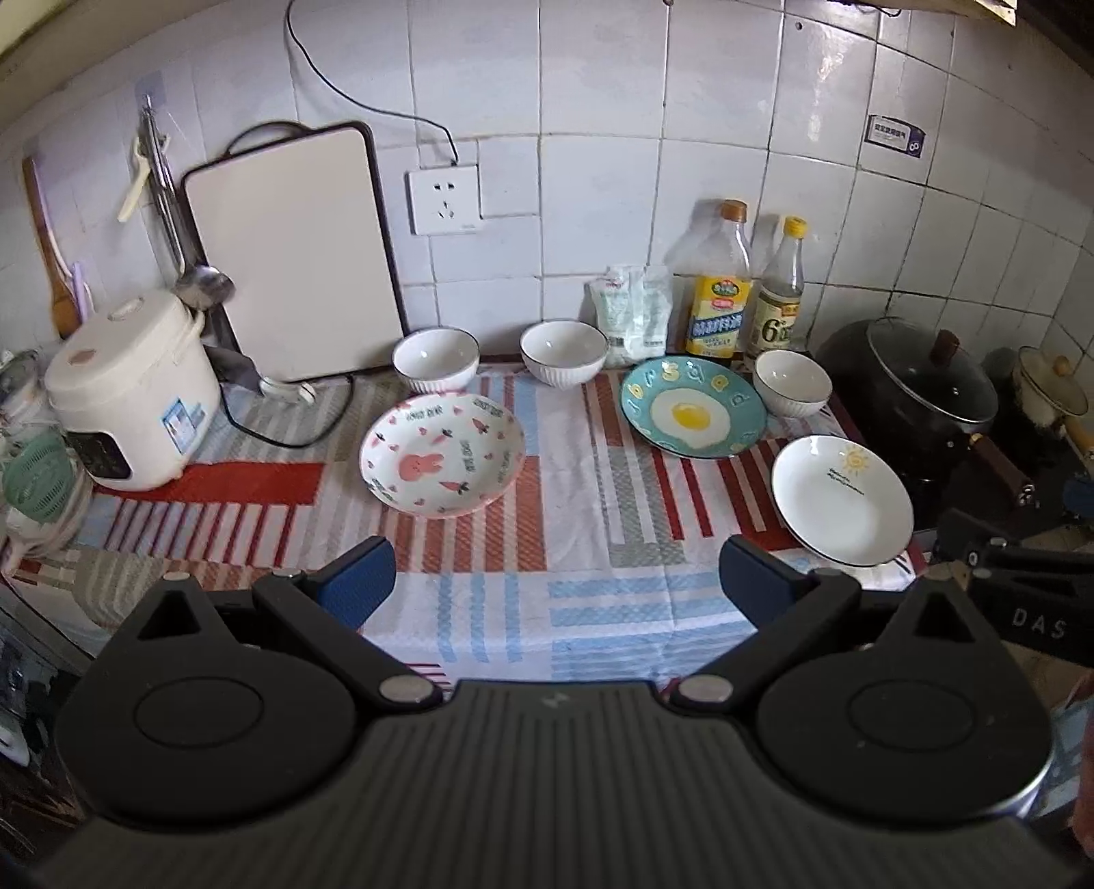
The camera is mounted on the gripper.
(1) Turning the image 90 degrees clockwise, in which half would the white cutting board at <286, 217> land, bottom or top?
Solution: Top.
(2) Moving the white cutting board at <286, 217> away from the photo's centre by pushing: which side is the pusher on, right or left?
Solution: Right.
(3) If you kept only the pixel columns with index below width / 2, would the shallow white ceramic bowl at <792, 383> still be visible?
Solution: No.
